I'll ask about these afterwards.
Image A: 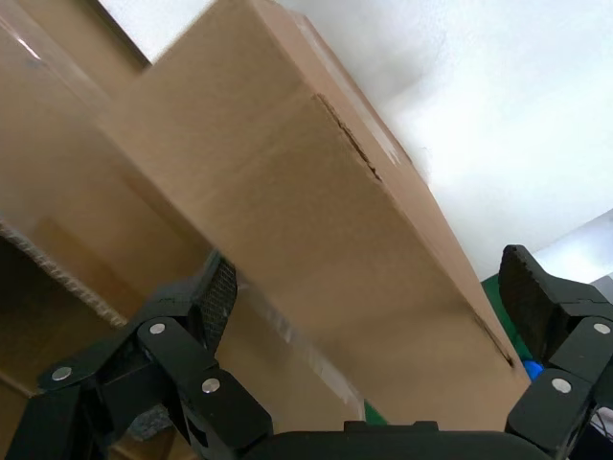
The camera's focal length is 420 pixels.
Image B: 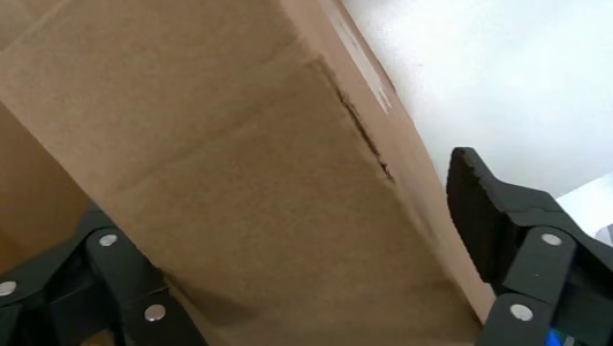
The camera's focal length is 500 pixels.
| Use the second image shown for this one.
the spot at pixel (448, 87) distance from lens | 30.9 cm |
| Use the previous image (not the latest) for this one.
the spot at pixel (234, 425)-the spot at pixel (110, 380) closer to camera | the spot at pixel (234, 425) |
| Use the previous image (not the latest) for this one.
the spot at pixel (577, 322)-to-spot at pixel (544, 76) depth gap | 17.8 cm |
